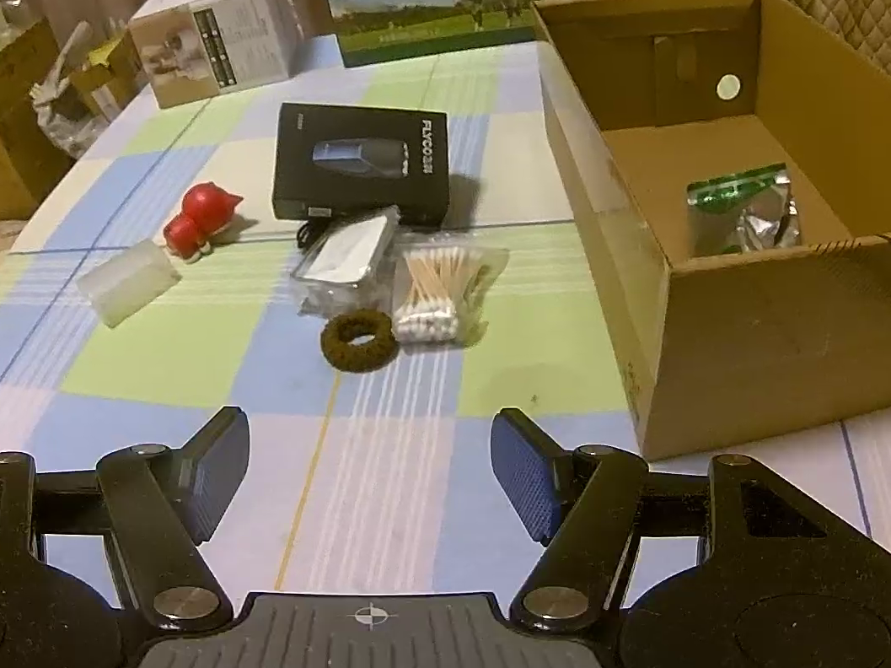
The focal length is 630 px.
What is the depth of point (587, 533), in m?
0.069
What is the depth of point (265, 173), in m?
0.599
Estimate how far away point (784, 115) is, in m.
0.440
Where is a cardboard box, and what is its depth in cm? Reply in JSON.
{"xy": [870, 316], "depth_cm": 21.5}
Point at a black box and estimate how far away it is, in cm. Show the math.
Pixel: (346, 159)
Edge pixels: (275, 159), (448, 170)
Size in the image = sqrt((448 - 275)^2 + (170 - 159)^2) = 173 px
Actual size: about 12.4 cm
Depth = focal length * actual size / size in the image = 630 * 12.4 / 173 = 45.2 cm
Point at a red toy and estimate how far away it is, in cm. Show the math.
Pixel: (205, 209)
Edge pixels: (177, 255), (220, 188)
Size in the image = sqrt((220 - 177)^2 + (255 - 188)^2) = 80 px
Actual size: about 6.6 cm
Depth = focal length * actual size / size in the image = 630 * 6.6 / 80 = 52.0 cm
